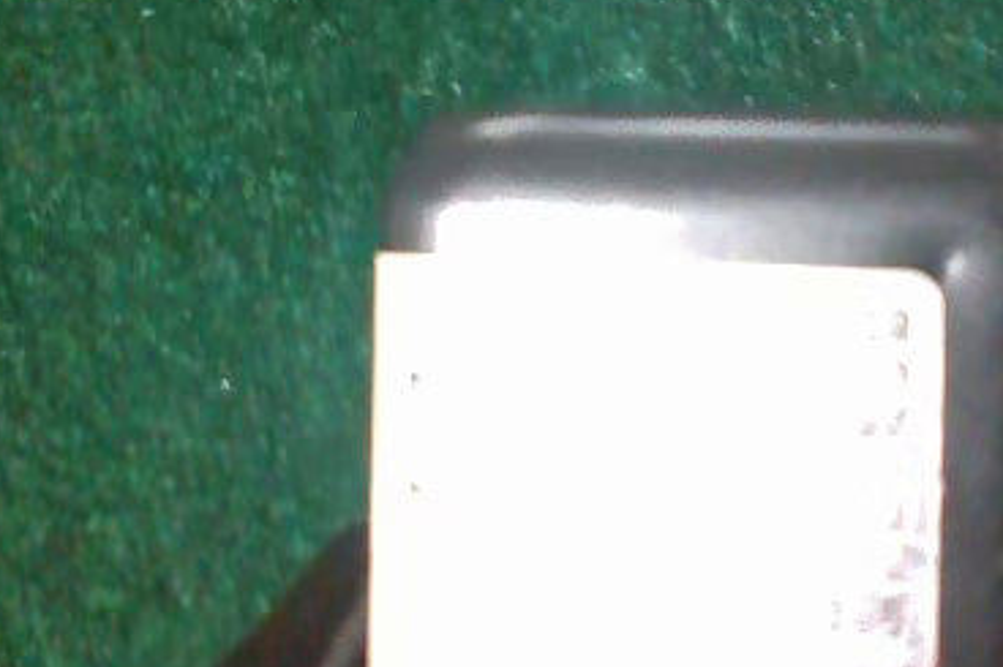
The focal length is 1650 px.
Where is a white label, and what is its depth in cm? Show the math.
Location: (655, 494)
Edges: (373, 558), (937, 571)
Size in pixels = √((937 − 373)² + (571 − 558)²) = 564 px
Real size ≈ 3.1 cm
Depth = focal length × real size ÷ size in pixels = 1650 × 3.1 ÷ 564 = 9.1 cm
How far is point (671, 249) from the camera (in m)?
0.091
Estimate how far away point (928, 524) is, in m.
0.090
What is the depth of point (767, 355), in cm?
9.1
